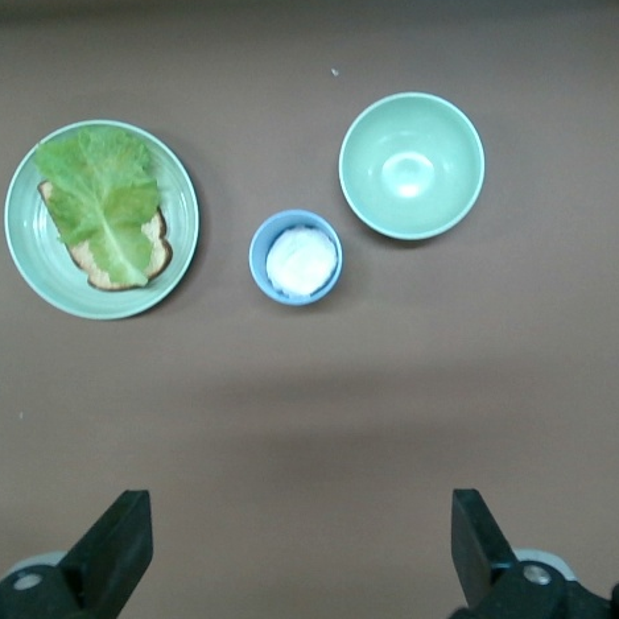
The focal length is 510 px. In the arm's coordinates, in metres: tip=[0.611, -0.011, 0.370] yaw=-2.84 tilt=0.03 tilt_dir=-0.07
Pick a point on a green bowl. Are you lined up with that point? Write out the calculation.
Green bowl: at (412, 151)
Spot straight below the gripper: (337, 340)
Gap right in the picture ≈ 0.078 m
Gap up in the picture ≈ 0.191 m
Picture right, in the arm's axes = (cos(yaw), sin(yaw)) = (cos(-2.84), sin(-2.84)) = (-0.955, -0.297)
Picture up, in the arm's axes = (-sin(yaw), cos(yaw)) = (0.297, -0.955)
Move = gap right · picture right + gap up · picture up = 0.078 · (-0.955, -0.297) + 0.191 · (0.297, -0.955) = (-0.018, -0.206) m
Goal = tip + move = (0.611, -0.011) + (-0.018, -0.206) = (0.593, -0.217) m
Length of the move = √((-0.018)² + (-0.206)²) = 0.207 m
Lined up (within 0.02 m)? 0.207 ≥ 0.02, so no
